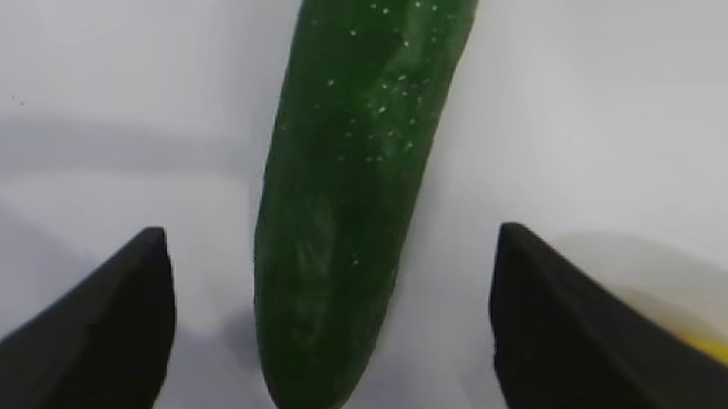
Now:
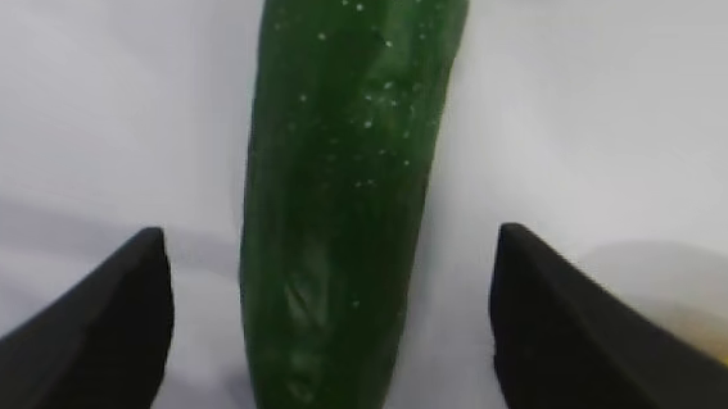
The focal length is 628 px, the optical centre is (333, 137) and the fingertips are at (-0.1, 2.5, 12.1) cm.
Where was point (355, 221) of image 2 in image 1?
[362, 191]
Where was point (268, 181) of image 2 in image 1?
[291, 152]
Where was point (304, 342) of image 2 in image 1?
[308, 293]
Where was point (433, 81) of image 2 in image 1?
[439, 77]
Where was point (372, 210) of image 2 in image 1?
[378, 183]
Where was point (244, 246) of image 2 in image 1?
[262, 210]
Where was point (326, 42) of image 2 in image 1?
[355, 38]
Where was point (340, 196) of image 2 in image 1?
[352, 168]
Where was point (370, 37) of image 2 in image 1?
[391, 37]
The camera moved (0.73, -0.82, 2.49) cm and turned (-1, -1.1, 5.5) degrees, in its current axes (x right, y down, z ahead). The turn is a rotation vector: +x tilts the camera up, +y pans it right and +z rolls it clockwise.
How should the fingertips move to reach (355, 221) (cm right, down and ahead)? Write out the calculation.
Same point in image 1: (362, 191)
Lens distortion: small
Corrected for the turn = (362, 191) rotated by (1, 1.1, -5.5) degrees = (379, 176)
Disparity in y = 176 − 221 = -45 px
Pixels from centre = 176 − 137 = 39 px
Depth = (focal length × move down − pixels from centre × move ahead) / disparity = (628 × (-0.82) − 39 × 2.49) / (-45) = (-514.96 − 97.11) / (-45) = -612.07 / (-45) = 13.6 cm
Right of the camera = (x − centre x) × depth / focal length = (355 − 333) × 13.6 / 628 = 0.5 cm
Down from the camera = (y − centre y) × depth / focal length = (221 − 137) × 13.6 / 628 = 1.8 cm
Offset = (right, down, depth) − fingertips = (0.5, 1.8, 13.6) − (-0.1, 2.5, 12.1) = (0.6, -0.7, 1.5) cm
Between the fingers? no
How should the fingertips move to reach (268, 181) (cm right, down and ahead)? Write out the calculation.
Same point in image 1: (291, 152)
Lens distortion: small
Corrected for the turn = (291, 152) rotated by (1, 1.1, -5.5) degrees = (304, 144)
Disparity in y = 144 − 181 = -37 px
Pixels from centre = 144 − 137 = 7 px
Depth = (focal length × move down − pixels from centre × move ahead) / disparity = (628 × (-0.82) − 7 × 2.49) / (-37) = (-514.96 − 17.43) / (-37) = -532.39 / (-37) = 14.4 cm
Right of the camera = (x − centre x) × depth / focal length = (268 − 333) × 14.4 / 628 = -1.5 cm
Down from the camera = (y − centre y) × depth / focal length = (181 − 137) × 14.4 / 628 = 1.0 cm
Offset = (right, down, depth) − fingertips = (-1.5, 1.0, 14.4) − (-0.1, 2.5, 12.1) = (-1.4, -1.5, 2.3) cm
Between the fingers? no
